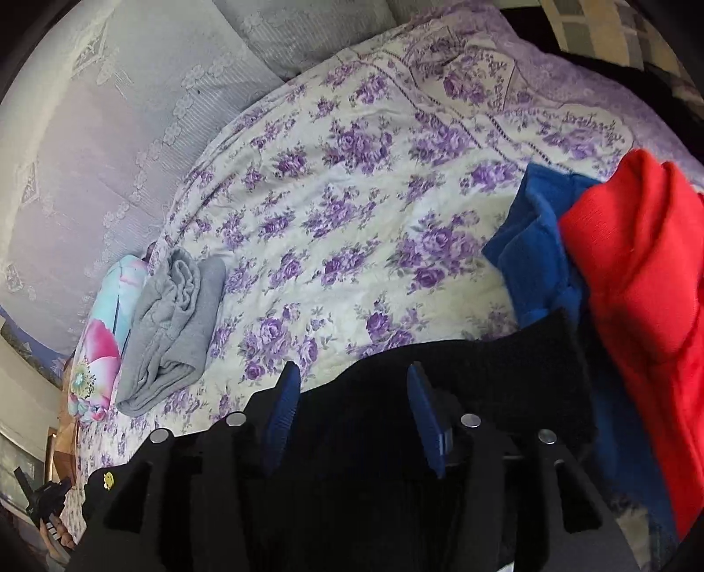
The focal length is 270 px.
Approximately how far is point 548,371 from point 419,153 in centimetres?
26.1

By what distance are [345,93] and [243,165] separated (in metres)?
0.19

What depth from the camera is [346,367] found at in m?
0.17

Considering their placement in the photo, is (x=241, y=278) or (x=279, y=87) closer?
(x=241, y=278)

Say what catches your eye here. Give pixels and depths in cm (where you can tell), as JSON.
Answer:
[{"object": "floral bedspread", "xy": [352, 198], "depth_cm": 29.3}, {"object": "black pants", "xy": [484, 374]}]

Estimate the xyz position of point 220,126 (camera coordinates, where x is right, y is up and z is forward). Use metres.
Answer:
(-0.249, 0.322, 0.383)

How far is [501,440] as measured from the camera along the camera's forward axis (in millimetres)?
64

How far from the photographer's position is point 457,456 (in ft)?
0.21

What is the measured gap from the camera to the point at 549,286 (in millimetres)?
89

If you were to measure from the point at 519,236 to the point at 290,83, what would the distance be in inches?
18.27

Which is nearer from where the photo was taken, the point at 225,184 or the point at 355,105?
the point at 355,105

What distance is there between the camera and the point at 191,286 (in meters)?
0.29

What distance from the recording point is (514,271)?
0.343 ft

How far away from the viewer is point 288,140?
0.33m

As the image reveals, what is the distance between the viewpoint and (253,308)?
261 mm

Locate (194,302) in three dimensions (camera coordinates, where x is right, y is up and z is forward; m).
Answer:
(-0.186, -0.003, 0.276)

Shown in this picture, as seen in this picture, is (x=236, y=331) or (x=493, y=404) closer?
(x=493, y=404)

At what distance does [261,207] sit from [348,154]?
0.15 m
